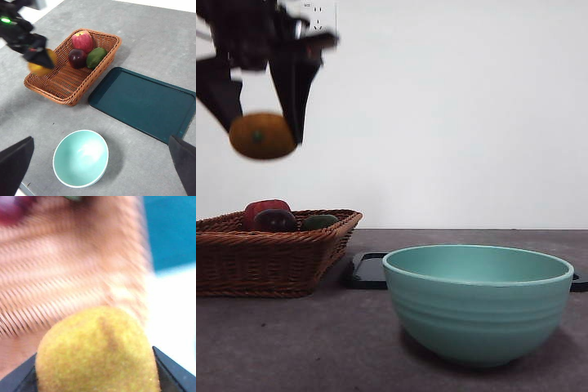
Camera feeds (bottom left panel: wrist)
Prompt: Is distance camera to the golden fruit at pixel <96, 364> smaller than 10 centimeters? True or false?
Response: true

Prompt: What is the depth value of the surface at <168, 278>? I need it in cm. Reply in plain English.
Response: The estimated depth of the surface at <168, 278> from the camera is 27.4 centimeters.

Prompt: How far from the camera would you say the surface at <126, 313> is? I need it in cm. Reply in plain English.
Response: The distance between the camera and the surface at <126, 313> comes out to 10.5 centimeters.

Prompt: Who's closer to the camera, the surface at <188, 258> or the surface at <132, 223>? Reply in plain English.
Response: The nearer to the camera, of the surface at <188, 258> and the surface at <132, 223>, is the surface at <132, 223>.

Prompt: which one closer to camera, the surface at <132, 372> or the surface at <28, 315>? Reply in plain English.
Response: Depth-wise, of the surface at <132, 372> and the surface at <28, 315>, the nearer is the surface at <132, 372>.

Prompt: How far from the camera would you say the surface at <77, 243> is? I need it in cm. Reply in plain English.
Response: The estimated depth of the surface at <77, 243> from the camera is 24.9 centimeters.

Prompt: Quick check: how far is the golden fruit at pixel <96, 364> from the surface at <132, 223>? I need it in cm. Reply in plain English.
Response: The segment joining the golden fruit at pixel <96, 364> and the surface at <132, 223> has a length of 14.1 centimeters.

